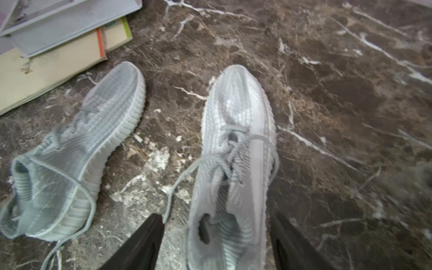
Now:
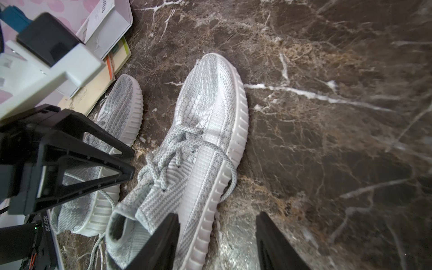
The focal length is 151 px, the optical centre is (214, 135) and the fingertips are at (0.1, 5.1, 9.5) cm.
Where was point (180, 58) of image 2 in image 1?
[195, 68]
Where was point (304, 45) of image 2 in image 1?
[308, 102]
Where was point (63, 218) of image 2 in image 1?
[27, 219]
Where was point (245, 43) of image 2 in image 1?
[261, 81]
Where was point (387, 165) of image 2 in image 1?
[350, 207]
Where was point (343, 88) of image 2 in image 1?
[330, 145]
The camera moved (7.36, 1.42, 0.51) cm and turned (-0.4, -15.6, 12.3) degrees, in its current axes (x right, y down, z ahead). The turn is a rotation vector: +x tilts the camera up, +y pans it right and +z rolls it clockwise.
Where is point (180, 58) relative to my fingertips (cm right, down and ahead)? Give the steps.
Same point in image 1: (195, 68)
Lens distortion: small
With the camera's turn undone = (195, 68) rotated by (0.4, 15.6, -12.3) degrees = (222, 69)
Disparity in x = 222 − 180 = 42 px
Pixels from centre = 222 − 214 = 8 px
Depth = (focal length × move right − pixels from centre × move ahead) ÷ disparity = (151 × 7.36 − 8 × 0.51) ÷ 42 = (1111.36 − 4.08) ÷ 42 = 1107.28 ÷ 42 = 26.4 cm
Right of the camera ≈ -5.9 cm
Down from the camera ≈ -12.5 cm
Offset = (right, down, depth) − fingertips = (-5.9, -12.5, 26.4) − (0.1, 5.1, 9.5) = (-6.0, -17.6, 16.9) cm
Between the fingers? no
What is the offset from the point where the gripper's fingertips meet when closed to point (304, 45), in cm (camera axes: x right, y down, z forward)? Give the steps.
Same point in image 1: (308, 102)
Lens distortion: small
With the camera's turn undone = (308, 102) rotated by (0.4, 15.6, -12.3) degrees = (366, 63)
Disparity in x = 366 − 304 = 62 px
Pixels from centre = 366 − 214 = 152 px
Depth = (focal length × move right − pixels from centre × move ahead) ÷ disparity = (151 × 7.36 − 152 × 0.51) ÷ 62 = (1111.36 − 77.52) ÷ 62 = 1033.84 ÷ 62 = 16.7 cm
Right of the camera ≈ 10.0 cm
Down from the camera ≈ -9.3 cm
Offset = (right, down, depth) − fingertips = (10.0, -9.3, 16.7) − (0.1, 5.1, 9.5) = (9.9, -14.4, 7.2) cm
Between the fingers? no
